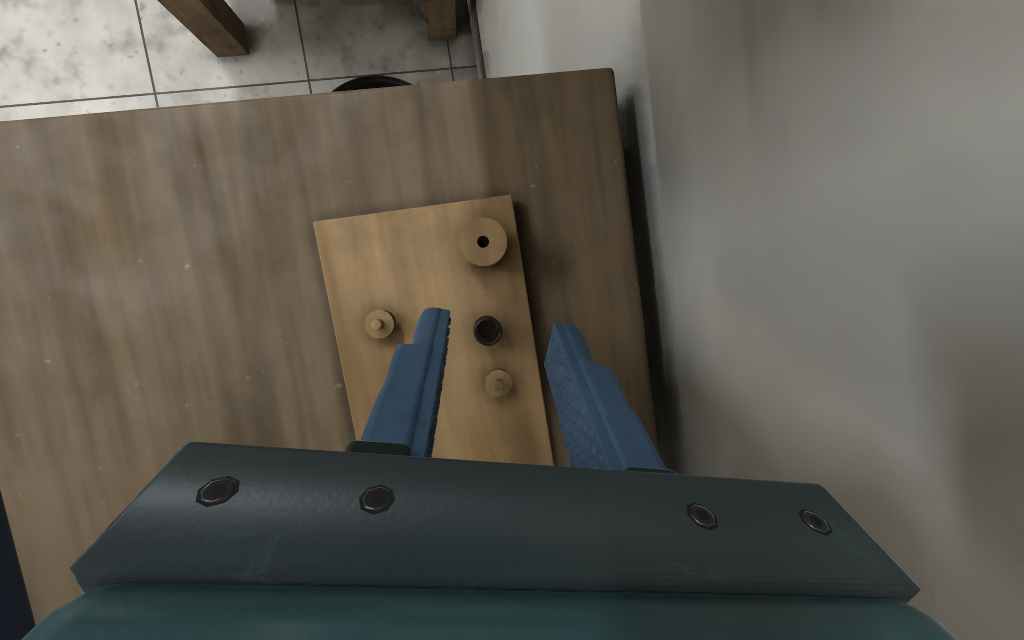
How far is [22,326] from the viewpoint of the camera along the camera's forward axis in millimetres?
185

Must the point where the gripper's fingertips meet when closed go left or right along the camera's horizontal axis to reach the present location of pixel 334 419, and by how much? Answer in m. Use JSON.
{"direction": "left", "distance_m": 0.089}

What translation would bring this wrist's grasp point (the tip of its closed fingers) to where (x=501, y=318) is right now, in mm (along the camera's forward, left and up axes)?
(50, 0, 8)

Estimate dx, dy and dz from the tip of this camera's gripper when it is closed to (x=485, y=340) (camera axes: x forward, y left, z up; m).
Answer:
(0.042, 0.008, -0.003)

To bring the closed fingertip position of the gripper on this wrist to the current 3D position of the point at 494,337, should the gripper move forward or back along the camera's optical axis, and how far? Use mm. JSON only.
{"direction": "forward", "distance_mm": 42}

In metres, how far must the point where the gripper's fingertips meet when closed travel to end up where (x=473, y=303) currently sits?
0.05

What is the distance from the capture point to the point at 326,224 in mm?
190

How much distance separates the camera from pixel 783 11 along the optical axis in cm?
12.2

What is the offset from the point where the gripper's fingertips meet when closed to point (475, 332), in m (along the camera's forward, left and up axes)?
(0.033, 0.013, 0.001)

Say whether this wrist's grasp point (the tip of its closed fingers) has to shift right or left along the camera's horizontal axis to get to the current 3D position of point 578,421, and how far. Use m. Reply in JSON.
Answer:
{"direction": "right", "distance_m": 0.024}

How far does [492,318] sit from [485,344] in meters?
0.01

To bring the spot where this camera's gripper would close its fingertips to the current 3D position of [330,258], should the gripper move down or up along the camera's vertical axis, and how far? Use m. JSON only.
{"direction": "up", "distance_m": 0.038}

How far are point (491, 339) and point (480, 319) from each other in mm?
14

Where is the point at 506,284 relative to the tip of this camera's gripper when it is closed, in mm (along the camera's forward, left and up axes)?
(49, -2, 26)

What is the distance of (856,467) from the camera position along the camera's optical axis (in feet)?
0.40

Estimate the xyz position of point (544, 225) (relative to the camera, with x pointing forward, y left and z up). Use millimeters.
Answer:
(210, -18, 52)

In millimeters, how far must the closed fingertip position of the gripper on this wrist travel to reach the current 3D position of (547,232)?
83

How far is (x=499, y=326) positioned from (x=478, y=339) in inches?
0.47

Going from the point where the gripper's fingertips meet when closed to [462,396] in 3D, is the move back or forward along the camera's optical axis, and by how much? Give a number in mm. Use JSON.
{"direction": "forward", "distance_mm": 50}

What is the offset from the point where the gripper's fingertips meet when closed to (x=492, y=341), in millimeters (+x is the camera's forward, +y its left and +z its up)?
(35, 4, -3)
